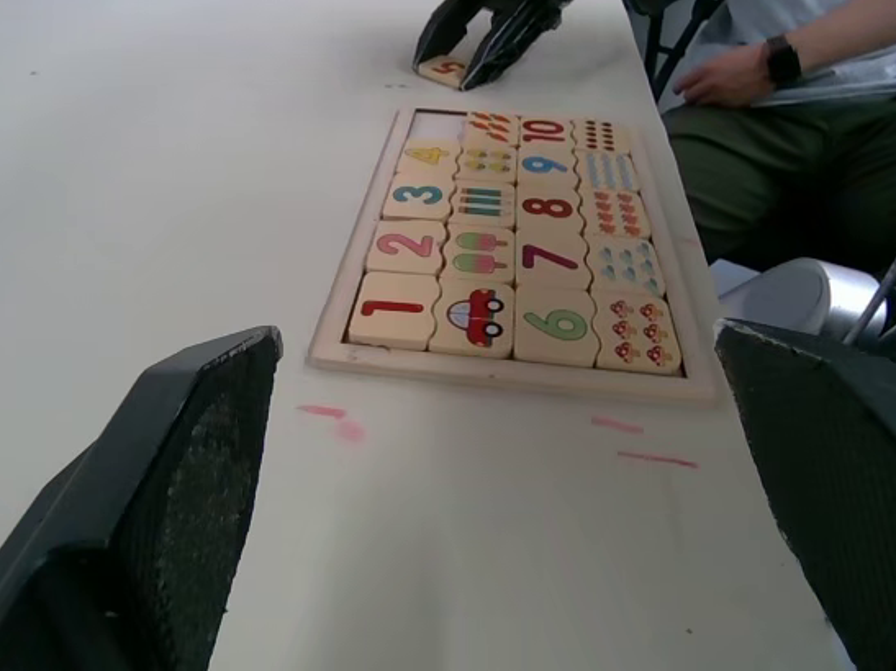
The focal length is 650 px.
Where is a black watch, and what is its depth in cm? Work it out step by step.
Location: (780, 61)
Edges: (777, 36), (787, 86)
Span in the image = √((787 − 777)² + (86 − 36)²) = 51 px
Actual span ≈ 7.0 cm
Distance from the camera = focal length × actual span / span in the image = 650 × 7.0 / 51 = 89.2 cm
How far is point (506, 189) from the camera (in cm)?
29.4
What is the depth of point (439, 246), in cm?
26.0
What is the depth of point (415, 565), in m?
0.16
